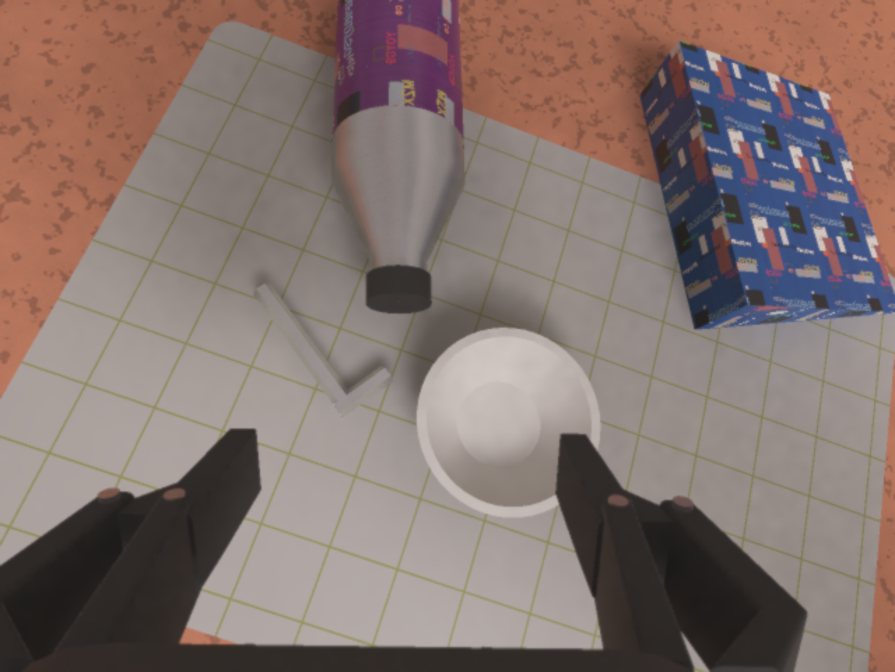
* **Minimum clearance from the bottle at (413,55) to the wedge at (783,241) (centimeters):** 12
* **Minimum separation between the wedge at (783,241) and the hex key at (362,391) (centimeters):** 17
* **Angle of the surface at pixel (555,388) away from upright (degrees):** 40
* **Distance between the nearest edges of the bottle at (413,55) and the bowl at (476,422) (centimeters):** 2
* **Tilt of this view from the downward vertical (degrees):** 17
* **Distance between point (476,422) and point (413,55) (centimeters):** 17
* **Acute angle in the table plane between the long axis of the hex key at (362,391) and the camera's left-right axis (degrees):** 52
